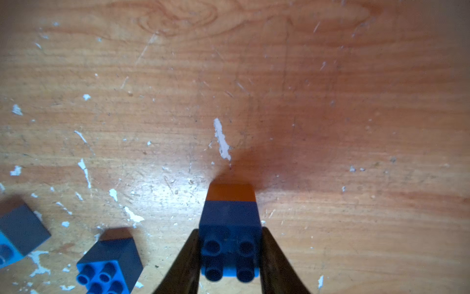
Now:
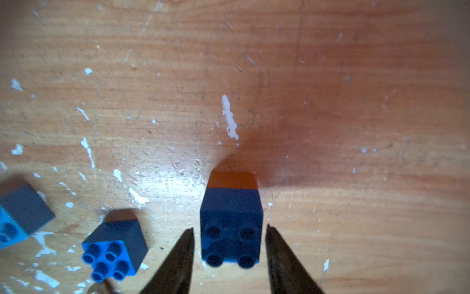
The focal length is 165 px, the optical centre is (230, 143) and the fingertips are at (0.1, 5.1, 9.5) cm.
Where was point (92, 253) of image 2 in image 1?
[86, 274]
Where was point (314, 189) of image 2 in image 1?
[305, 206]
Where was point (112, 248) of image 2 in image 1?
[106, 268]
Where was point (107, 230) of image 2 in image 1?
[102, 249]
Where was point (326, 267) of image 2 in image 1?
[320, 283]
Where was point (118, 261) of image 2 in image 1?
[112, 282]
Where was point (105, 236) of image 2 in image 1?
[100, 255]
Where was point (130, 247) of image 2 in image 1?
[125, 265]
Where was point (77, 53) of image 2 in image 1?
[76, 80]
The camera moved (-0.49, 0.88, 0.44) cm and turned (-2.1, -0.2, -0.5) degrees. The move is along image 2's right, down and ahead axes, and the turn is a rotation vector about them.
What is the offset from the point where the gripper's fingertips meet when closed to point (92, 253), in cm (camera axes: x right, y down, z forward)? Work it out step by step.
In image 1: (86, 274)
Lens distortion: small, but non-square pixels can throw off triangulation
Estimated depth ~ 11.4 cm
Right of the camera ~ -9.6 cm
Down from the camera ~ 7.1 cm
Offset = (right, down, depth) - fingertips = (-9.6, 7.1, 11.4) - (0.1, 5.1, 9.5) = (-9.7, 2.0, 1.9) cm
Is that point where the fingertips would close? no
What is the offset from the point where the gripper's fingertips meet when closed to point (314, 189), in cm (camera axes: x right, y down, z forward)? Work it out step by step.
In image 1: (305, 206)
Lens distortion: small, but non-square pixels can throw off triangulation
Estimated depth ~ 11.9 cm
Right of the camera ~ 6.1 cm
Down from the camera ~ 3.1 cm
Offset = (right, down, depth) - fingertips = (6.1, 3.1, 11.9) - (0.1, 5.1, 9.5) = (6.0, -2.0, 2.4) cm
Is that point where the fingertips would close? no
